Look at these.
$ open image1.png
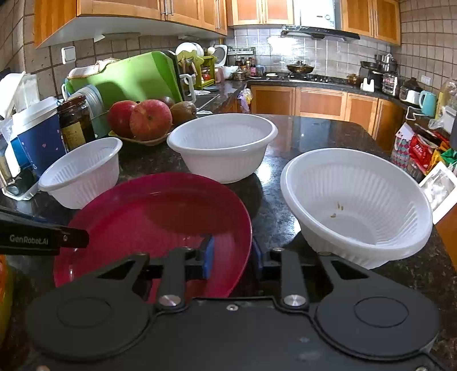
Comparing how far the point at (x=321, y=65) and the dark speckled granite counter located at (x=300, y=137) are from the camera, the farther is the point at (x=321, y=65).
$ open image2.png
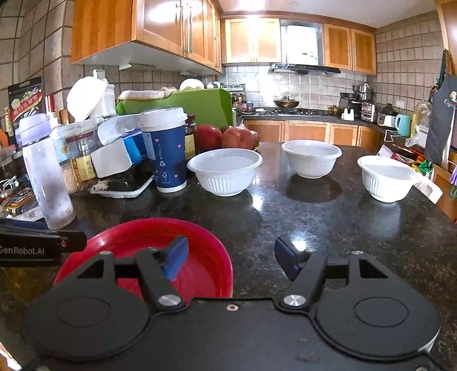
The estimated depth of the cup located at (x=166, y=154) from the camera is 0.34 m.
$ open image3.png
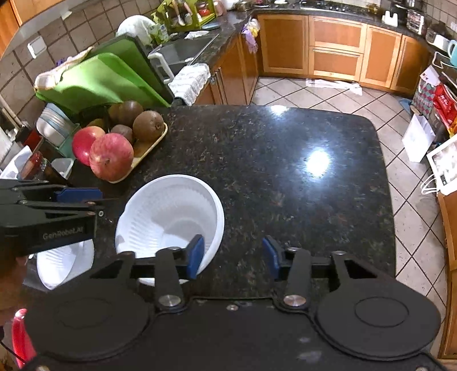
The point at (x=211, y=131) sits 0.35 m from the camera.
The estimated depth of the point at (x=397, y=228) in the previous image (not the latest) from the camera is 0.25 m.
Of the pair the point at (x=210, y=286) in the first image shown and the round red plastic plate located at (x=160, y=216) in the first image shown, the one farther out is the round red plastic plate located at (x=160, y=216) in the first image shown.
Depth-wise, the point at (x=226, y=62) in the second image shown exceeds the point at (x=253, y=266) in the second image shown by 2.15 m.
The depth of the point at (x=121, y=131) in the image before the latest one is 0.39 m.
